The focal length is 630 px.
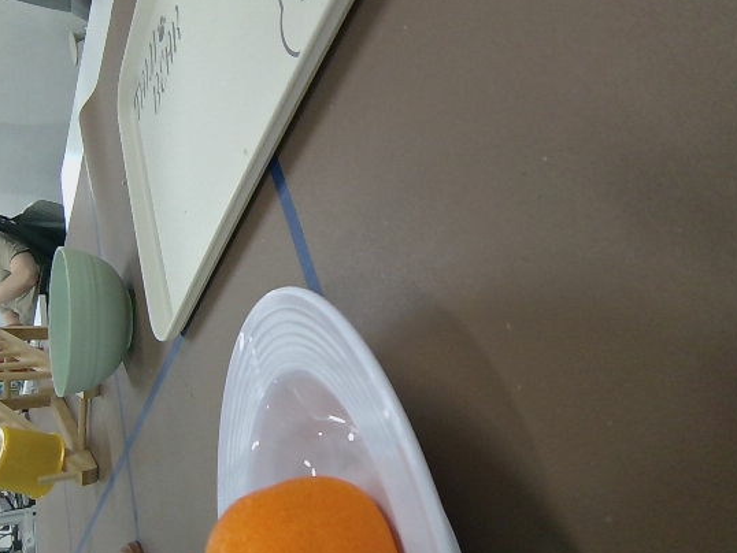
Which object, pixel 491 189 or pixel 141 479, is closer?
pixel 491 189

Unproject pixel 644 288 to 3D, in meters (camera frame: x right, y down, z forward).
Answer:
(0.065, 0.003, 0.148)

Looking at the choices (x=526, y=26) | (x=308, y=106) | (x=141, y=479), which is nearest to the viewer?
(x=526, y=26)

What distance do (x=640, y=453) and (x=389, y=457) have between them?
0.064 meters

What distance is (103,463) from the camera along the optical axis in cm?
68.3

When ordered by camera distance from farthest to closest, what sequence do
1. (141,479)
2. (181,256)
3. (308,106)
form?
1. (141,479)
2. (181,256)
3. (308,106)

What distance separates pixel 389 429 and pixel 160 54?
0.421 meters

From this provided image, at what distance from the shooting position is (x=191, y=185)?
42.5 centimetres

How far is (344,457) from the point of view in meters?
0.229

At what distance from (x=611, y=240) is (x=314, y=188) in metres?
0.159

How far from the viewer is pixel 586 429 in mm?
161

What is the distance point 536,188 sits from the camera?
6.96 inches

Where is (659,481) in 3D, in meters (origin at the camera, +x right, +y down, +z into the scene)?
(0.067, 0.047, 0.145)

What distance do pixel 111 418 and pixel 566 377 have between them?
0.588m

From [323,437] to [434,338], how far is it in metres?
0.061

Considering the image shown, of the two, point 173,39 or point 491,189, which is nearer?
point 491,189

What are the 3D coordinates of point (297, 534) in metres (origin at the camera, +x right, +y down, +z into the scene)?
(-0.020, 0.075, 0.184)

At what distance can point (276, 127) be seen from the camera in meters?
0.296

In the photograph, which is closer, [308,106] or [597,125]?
[597,125]

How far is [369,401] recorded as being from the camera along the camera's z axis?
7.01 inches

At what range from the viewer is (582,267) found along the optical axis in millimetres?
163

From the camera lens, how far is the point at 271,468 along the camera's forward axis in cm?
26.2

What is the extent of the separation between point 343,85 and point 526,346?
0.472 feet
